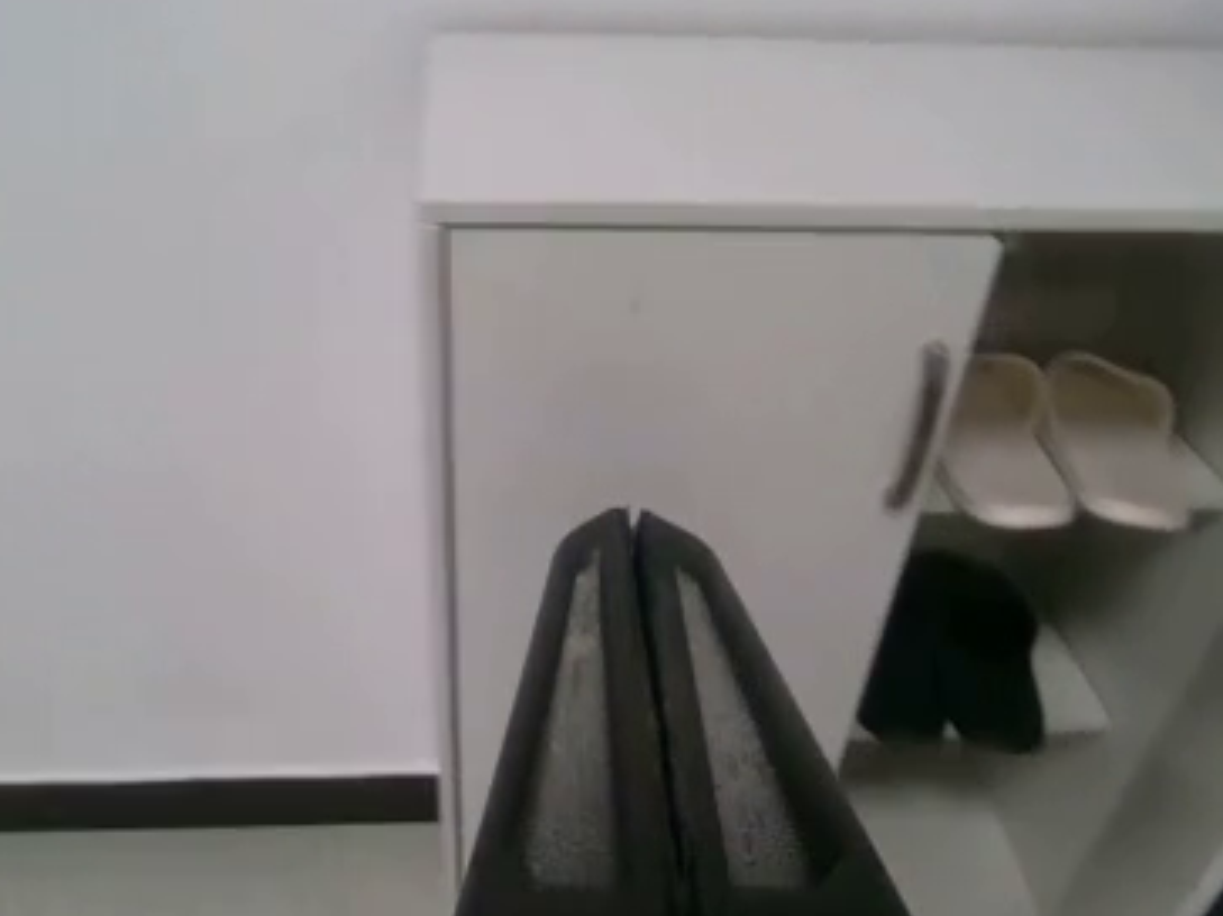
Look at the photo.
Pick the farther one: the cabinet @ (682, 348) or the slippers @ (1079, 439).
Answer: That would be the slippers.
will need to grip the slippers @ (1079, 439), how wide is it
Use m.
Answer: I'd put it at 0.078 meters.
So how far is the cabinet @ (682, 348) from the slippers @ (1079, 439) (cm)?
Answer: Around 32.4 centimeters.
